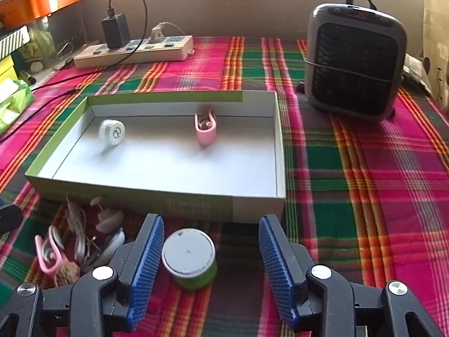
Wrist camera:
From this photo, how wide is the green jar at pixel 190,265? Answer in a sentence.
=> The span of the green jar at pixel 190,265 from edge to edge is 3.4 centimetres.
